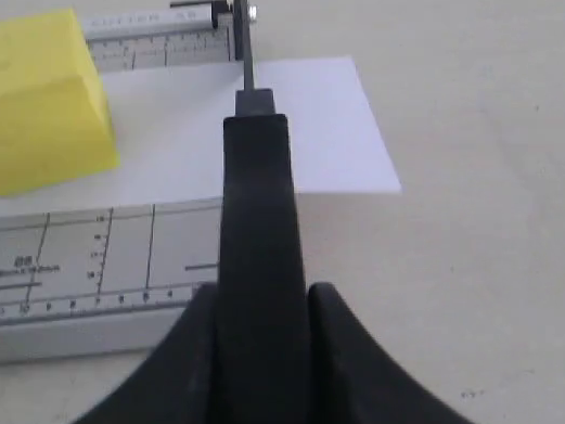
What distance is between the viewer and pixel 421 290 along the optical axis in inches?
10.22

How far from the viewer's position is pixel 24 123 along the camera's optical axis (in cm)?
23.7

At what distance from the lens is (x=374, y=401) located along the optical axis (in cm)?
7.6

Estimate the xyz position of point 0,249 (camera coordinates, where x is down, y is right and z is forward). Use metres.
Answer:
(0.017, -0.127, 0.241)

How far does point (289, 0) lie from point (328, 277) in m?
0.26

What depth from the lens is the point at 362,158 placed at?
0.27 meters

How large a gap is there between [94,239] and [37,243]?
2.6cm

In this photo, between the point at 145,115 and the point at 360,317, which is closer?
the point at 360,317

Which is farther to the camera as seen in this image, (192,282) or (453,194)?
(453,194)

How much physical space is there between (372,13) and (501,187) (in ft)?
0.60

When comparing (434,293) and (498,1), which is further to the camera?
(498,1)

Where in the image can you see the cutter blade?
(149,23)

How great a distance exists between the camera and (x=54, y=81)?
22.7 cm

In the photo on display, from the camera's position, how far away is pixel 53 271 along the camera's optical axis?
0.23m

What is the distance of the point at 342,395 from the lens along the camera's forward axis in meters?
0.08

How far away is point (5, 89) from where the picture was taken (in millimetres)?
223

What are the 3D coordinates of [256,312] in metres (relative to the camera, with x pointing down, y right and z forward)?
(0.018, -0.005, 0.095)

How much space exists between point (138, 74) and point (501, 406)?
0.25m
